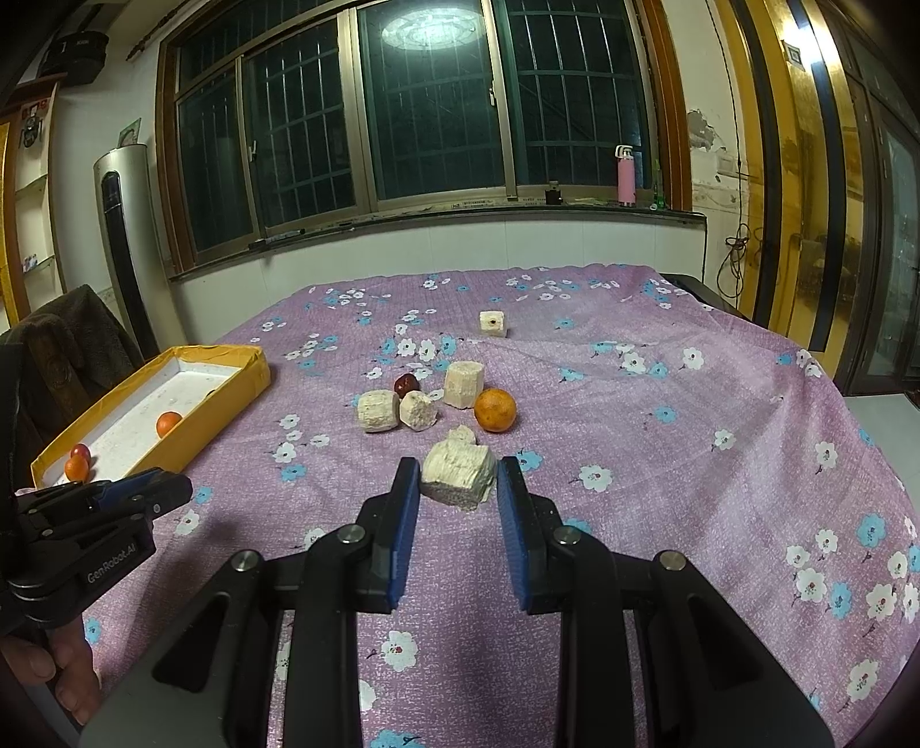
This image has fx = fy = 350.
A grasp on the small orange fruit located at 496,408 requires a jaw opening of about 3.0 centimeters.
